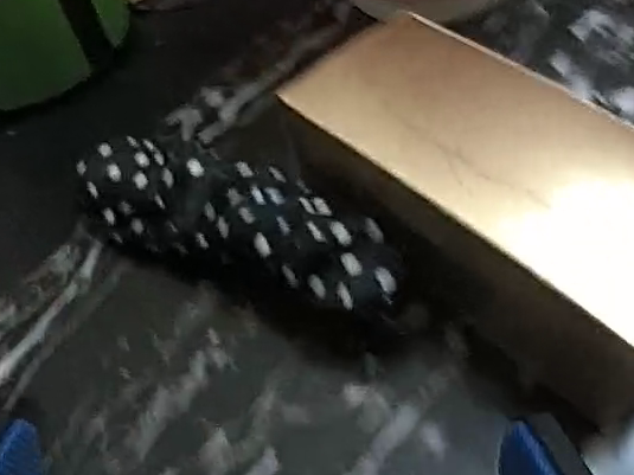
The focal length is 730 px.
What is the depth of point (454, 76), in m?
0.156
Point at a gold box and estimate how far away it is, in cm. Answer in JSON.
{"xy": [578, 237], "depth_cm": 12.3}
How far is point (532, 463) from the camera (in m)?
0.103
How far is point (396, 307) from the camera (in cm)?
15.4
